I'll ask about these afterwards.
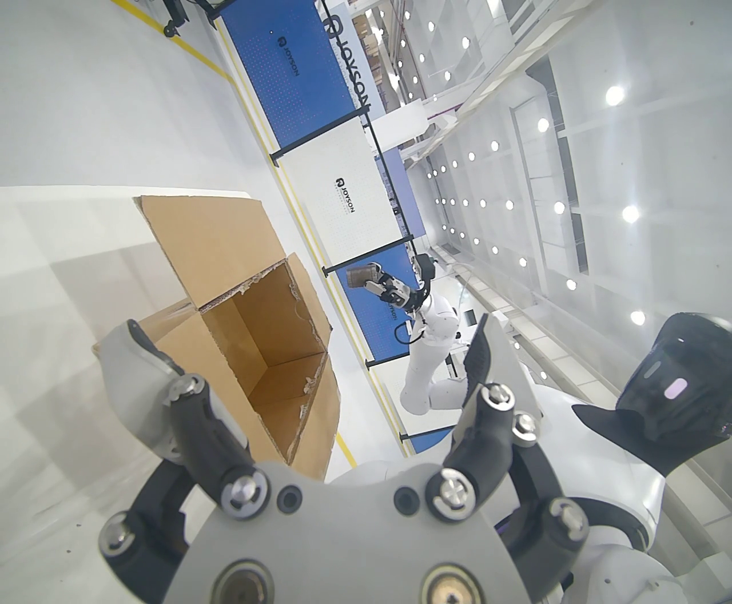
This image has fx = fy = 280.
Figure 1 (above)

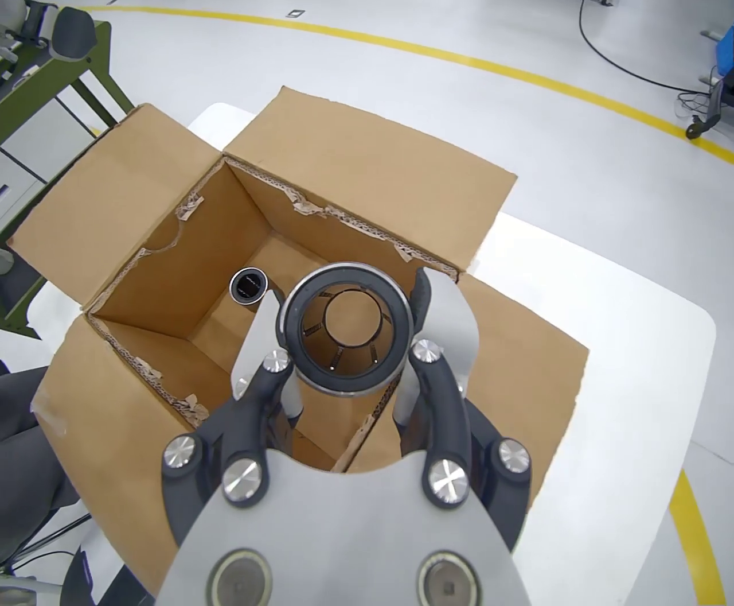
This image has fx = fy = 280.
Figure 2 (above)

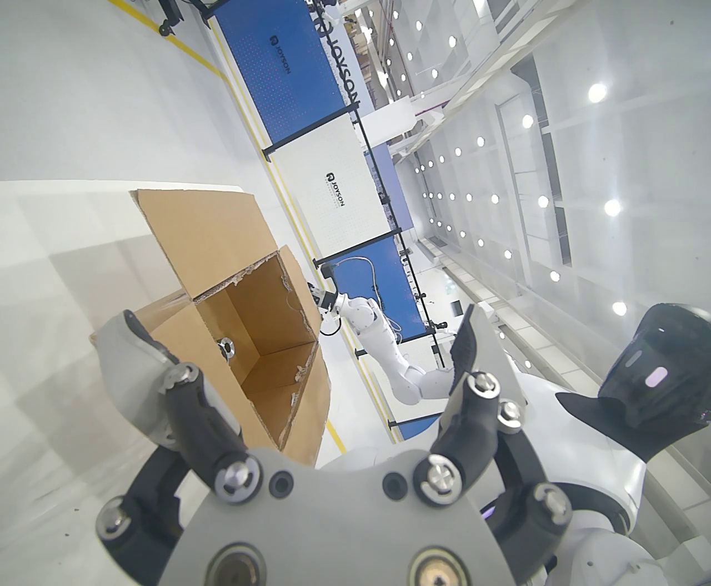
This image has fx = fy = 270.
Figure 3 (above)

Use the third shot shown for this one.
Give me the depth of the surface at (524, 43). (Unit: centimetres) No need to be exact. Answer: Approx. 377 centimetres
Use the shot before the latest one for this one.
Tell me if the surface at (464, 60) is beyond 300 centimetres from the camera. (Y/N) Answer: N
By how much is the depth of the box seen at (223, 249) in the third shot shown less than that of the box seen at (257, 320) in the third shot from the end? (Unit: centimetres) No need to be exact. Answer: 26 centimetres
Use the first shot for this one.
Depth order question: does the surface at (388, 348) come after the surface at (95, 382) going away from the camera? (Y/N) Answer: Y
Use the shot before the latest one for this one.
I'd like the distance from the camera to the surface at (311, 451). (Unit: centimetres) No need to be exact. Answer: Approx. 31 centimetres
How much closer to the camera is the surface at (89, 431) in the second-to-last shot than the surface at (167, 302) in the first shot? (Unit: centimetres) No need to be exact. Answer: 21 centimetres
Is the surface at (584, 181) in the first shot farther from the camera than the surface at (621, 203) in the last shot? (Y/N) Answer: Y
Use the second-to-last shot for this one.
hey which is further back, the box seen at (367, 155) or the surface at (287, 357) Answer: The box seen at (367, 155)
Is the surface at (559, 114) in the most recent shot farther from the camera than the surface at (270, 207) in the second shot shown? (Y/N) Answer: Y
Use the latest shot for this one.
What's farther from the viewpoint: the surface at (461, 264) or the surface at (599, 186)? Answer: The surface at (461, 264)
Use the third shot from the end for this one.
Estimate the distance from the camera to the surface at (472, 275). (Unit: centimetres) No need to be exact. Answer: Approx. 752 centimetres
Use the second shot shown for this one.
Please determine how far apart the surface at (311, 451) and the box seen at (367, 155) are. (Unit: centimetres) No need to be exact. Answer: Approx. 34 centimetres
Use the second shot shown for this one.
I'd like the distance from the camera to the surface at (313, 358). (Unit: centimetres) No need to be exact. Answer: Approx. 10 centimetres
